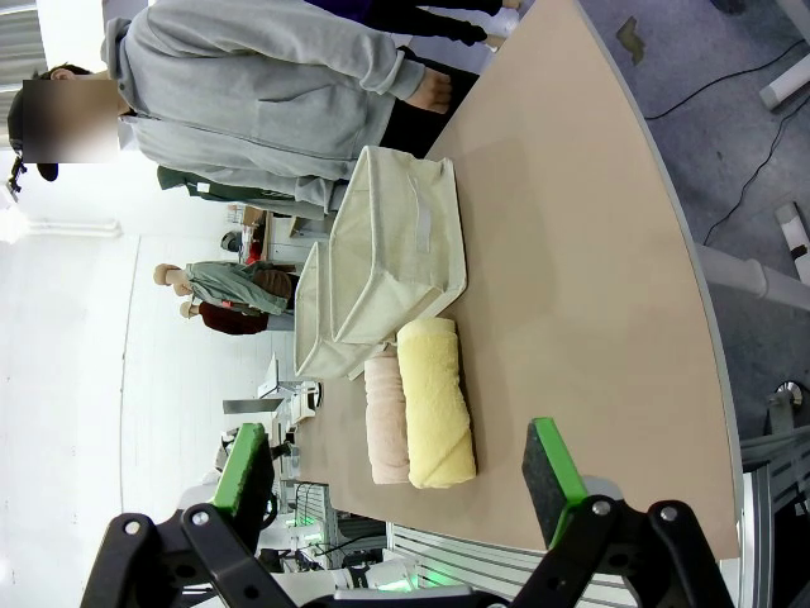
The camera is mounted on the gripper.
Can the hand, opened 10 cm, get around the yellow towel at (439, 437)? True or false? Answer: True.
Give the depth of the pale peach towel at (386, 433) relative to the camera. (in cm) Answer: 68.8 cm.
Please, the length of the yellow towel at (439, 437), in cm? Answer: 20.9 cm.
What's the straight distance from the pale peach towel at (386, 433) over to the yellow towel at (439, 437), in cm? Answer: 17.5 cm.
